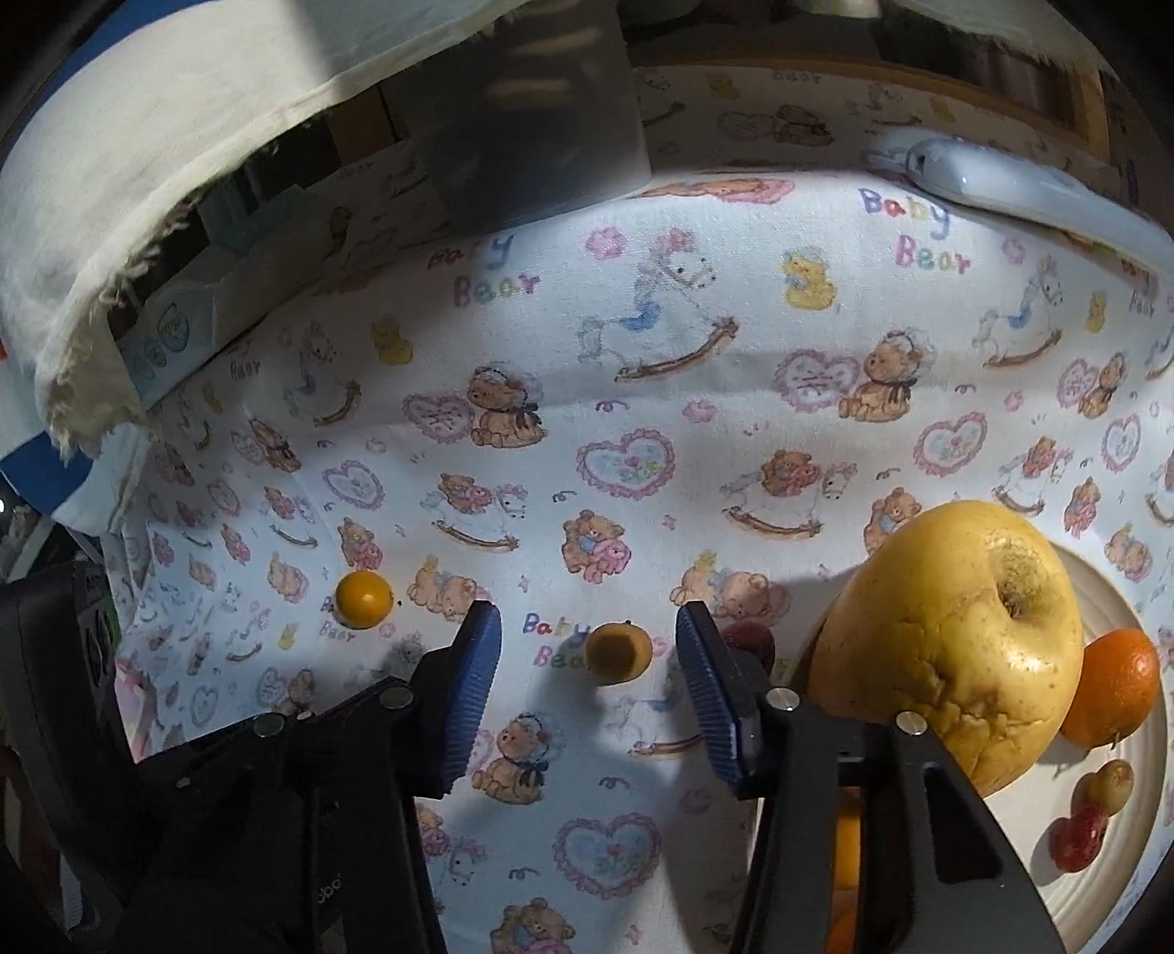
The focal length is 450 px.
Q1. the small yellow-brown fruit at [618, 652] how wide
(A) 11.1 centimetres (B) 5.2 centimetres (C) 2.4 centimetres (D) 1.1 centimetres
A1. (C)

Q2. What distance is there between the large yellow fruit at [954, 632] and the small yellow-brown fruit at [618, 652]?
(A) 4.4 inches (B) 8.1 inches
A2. (A)

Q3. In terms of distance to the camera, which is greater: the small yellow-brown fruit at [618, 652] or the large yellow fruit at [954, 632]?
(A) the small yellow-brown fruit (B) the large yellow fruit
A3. (A)

